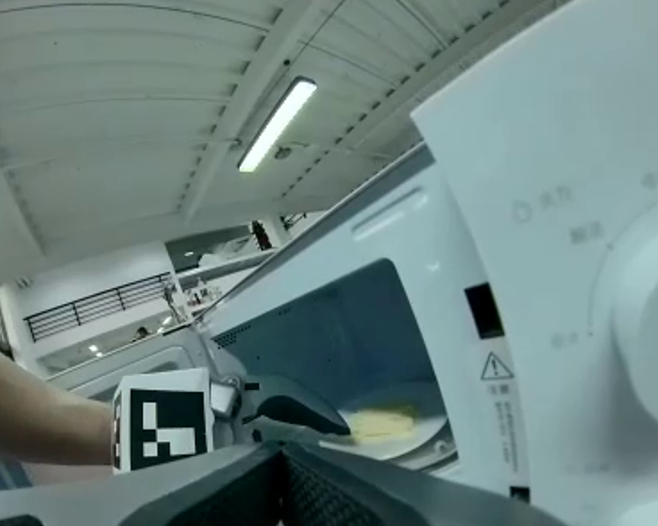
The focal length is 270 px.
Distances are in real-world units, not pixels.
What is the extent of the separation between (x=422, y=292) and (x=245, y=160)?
9.243 ft

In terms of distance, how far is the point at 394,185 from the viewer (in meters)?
0.118

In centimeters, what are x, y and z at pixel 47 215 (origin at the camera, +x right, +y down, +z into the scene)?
(-283.5, -64.7, 191.4)

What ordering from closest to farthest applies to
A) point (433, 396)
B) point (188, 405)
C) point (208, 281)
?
1. point (188, 405)
2. point (433, 396)
3. point (208, 281)

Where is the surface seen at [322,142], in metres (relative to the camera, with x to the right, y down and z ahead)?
(-0.050, -1.651, 3.668)

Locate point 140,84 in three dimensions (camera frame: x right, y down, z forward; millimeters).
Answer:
(-1267, -1359, 1532)

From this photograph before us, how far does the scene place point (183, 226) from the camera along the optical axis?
11.497 ft

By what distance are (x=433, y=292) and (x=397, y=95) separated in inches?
148.67

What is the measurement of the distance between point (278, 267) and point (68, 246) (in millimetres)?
3797

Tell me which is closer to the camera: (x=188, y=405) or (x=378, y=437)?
(x=188, y=405)

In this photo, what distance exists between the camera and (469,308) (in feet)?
0.351

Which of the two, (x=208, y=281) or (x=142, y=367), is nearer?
(x=142, y=367)

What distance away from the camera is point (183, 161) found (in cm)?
261.4

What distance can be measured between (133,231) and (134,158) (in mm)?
1299

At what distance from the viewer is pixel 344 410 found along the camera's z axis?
323 millimetres

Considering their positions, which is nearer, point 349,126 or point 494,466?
point 494,466

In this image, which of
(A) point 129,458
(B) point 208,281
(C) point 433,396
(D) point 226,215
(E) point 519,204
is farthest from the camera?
(D) point 226,215

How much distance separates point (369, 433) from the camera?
24.7 centimetres

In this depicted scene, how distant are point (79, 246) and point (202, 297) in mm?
1751

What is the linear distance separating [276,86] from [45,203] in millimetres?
2474

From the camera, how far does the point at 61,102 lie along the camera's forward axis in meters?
1.199

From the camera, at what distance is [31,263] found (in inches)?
80.70

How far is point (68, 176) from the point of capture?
1.758 metres
